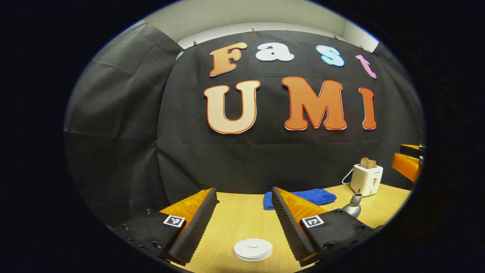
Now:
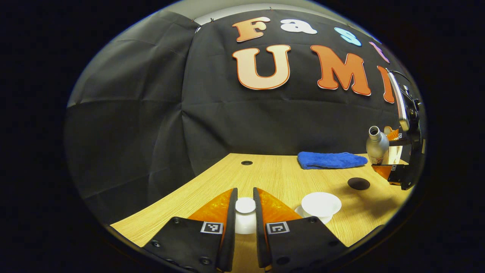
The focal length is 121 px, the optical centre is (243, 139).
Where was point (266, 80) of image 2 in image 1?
[233, 124]
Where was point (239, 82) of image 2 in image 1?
[208, 125]
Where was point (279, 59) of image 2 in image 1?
[247, 99]
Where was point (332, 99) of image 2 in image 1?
[301, 140]
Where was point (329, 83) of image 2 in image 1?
[298, 123]
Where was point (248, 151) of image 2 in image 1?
[217, 189]
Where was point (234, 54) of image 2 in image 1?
[205, 92]
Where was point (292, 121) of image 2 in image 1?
[258, 163]
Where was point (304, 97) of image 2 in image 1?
[270, 139]
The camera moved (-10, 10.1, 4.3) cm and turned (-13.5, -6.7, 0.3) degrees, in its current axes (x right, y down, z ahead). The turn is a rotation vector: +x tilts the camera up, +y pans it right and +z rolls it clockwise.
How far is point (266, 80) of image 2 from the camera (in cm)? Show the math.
In image 1: (233, 124)
Lens distortion: too large to triangulate
Depth by eye: about 54.8 cm
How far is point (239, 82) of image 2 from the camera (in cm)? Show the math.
In image 1: (208, 125)
Lens distortion: too large to triangulate
Depth by eye: about 59.3 cm
